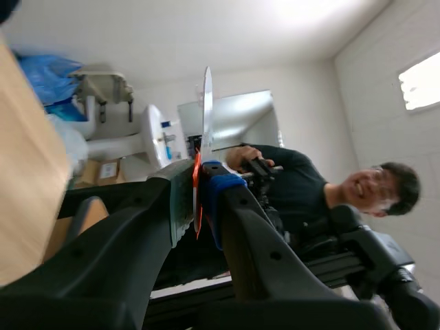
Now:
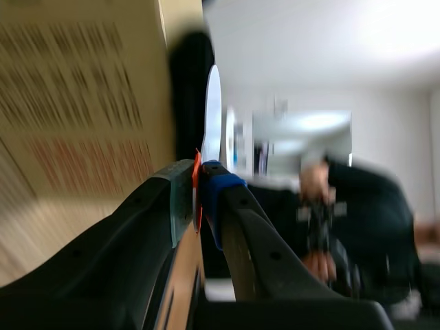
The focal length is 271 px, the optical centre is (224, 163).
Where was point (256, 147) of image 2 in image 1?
[190, 139]
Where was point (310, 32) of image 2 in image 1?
[212, 16]
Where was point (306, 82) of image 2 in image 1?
[224, 67]
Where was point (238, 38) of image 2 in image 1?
[142, 32]
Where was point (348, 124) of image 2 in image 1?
[271, 102]
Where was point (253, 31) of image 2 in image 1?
[154, 22]
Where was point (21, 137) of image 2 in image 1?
out of view
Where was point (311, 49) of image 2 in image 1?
[218, 33]
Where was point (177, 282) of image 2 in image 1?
hidden
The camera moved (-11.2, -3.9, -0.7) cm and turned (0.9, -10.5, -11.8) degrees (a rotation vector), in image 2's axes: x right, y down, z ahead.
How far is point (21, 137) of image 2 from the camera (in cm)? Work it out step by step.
Match in image 1: out of view, so can't triangulate
Estimated depth ~ 14.2 cm
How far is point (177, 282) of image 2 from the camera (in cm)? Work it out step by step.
Match in image 1: hidden, so can't triangulate
Estimated depth ~ 51.7 cm
